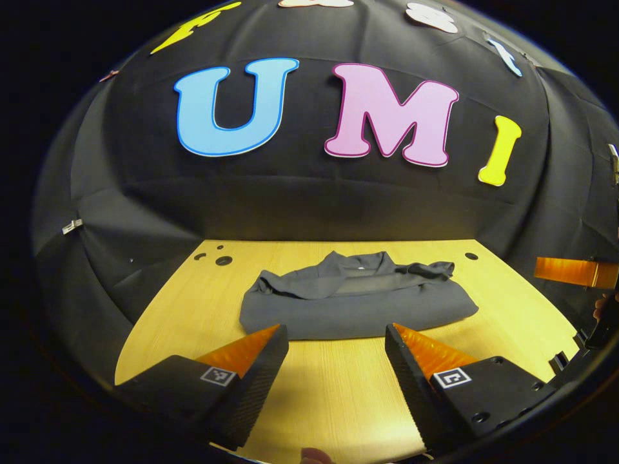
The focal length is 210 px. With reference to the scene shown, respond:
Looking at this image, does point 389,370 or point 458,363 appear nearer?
point 458,363

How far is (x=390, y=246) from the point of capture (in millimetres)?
639

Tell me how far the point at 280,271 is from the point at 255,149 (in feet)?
1.21

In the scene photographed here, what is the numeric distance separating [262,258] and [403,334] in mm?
530

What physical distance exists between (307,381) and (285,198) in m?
0.50

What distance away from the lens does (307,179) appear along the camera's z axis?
534 mm

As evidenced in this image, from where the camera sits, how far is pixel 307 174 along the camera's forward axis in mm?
524

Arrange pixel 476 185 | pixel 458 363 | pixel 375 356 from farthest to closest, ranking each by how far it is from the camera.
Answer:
1. pixel 476 185
2. pixel 375 356
3. pixel 458 363

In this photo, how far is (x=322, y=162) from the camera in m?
0.50

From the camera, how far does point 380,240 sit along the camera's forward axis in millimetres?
673

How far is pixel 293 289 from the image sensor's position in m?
0.46

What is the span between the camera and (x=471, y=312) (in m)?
0.30

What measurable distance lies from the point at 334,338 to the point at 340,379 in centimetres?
9.3

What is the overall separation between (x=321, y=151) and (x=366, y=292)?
408 mm

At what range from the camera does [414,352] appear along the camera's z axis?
90mm

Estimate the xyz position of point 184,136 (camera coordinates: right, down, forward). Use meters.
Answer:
(-0.344, -0.284, 0.418)

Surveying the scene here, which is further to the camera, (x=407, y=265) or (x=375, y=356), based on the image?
(x=407, y=265)

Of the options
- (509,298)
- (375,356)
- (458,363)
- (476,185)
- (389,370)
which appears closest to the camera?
(458,363)

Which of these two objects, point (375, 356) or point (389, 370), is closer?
point (389, 370)

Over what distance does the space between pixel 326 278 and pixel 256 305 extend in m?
0.20

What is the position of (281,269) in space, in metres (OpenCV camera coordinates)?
(-0.079, 0.115, 0.559)

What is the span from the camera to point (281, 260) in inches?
23.51

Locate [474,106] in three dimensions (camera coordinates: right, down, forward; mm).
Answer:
(451, -428, 338)
